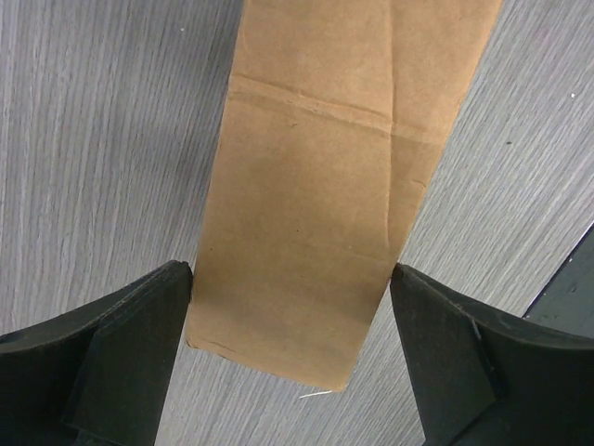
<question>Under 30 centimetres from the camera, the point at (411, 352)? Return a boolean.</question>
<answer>true</answer>
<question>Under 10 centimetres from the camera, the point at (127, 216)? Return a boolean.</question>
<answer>false</answer>
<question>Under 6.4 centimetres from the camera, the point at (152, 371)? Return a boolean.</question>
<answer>false</answer>
